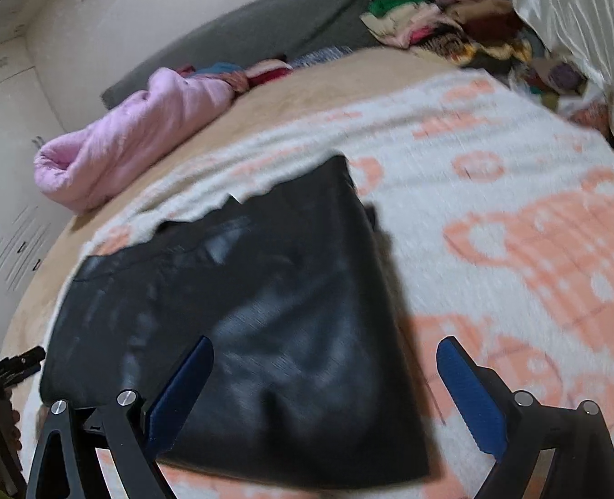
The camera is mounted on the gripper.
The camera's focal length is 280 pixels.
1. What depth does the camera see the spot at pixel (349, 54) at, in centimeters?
Approx. 137 centimeters
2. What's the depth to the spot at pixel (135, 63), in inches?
Approx. 63 inches
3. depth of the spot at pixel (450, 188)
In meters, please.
Approx. 0.25 meters
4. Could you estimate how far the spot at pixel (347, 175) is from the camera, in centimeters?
Approx. 23 centimeters
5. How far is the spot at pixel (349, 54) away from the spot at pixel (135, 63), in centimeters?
Approx. 173 centimeters
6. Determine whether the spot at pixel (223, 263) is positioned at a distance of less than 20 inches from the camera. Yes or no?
Yes
